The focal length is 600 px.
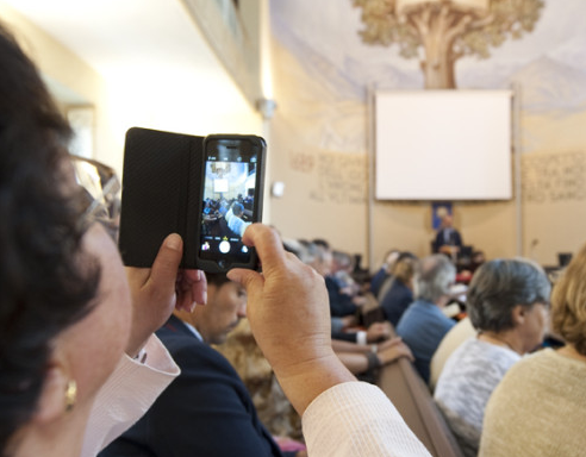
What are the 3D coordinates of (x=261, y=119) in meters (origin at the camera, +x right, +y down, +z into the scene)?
(-0.54, -1.92, 10.75)

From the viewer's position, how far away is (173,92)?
8671mm

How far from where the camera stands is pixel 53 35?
6249 millimetres

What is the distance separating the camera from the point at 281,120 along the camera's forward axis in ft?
38.7

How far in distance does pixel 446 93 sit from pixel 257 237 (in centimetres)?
1344

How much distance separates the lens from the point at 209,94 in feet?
29.3

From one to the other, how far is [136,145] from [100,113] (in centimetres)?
689

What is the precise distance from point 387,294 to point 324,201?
24.4ft

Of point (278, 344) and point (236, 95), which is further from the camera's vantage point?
point (236, 95)

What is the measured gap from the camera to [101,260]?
59 centimetres

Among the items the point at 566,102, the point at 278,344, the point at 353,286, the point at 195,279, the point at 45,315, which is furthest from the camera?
the point at 566,102

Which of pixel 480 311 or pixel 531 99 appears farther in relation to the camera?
pixel 531 99

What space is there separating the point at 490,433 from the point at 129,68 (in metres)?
6.72

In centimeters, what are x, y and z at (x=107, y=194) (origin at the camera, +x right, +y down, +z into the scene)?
(-38, -7, 130)

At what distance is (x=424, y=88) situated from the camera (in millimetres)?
13978

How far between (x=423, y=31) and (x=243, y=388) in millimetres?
13425

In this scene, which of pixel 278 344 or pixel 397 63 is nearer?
pixel 278 344

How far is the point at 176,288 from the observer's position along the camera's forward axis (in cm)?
106

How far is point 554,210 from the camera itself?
12913mm

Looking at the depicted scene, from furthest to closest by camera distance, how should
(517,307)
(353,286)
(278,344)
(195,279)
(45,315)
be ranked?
(353,286) → (517,307) → (195,279) → (278,344) → (45,315)

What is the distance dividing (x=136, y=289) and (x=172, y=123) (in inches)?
367

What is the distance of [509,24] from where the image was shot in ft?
44.3

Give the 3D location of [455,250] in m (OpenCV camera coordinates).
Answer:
(3.38, 0.46, 12.27)
